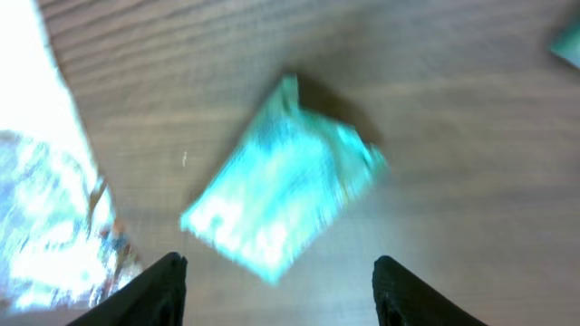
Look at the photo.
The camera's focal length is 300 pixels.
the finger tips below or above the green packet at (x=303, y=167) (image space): below
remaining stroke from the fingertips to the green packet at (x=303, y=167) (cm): 7
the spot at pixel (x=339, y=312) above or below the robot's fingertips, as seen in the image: below
